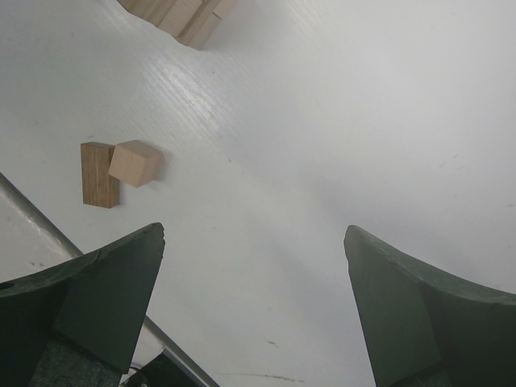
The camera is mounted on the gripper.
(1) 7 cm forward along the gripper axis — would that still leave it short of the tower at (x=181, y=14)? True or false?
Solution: true
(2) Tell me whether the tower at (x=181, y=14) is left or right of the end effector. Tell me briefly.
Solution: I'm going with left.
